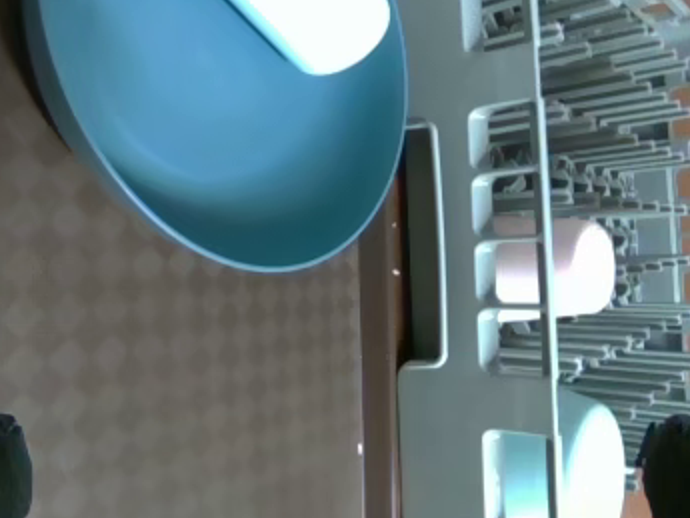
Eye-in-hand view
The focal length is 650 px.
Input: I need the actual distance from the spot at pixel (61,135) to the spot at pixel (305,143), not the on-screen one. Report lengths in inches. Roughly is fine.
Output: 5 inches
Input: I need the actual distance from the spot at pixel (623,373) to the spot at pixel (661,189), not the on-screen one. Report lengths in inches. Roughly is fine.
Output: 9 inches
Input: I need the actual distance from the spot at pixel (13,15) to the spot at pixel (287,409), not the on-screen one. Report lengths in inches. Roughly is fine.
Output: 9 inches
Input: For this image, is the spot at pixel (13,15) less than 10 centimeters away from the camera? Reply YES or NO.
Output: NO
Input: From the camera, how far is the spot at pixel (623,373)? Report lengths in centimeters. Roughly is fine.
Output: 67 centimeters
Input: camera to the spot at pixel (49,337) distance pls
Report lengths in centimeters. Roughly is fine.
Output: 25 centimeters
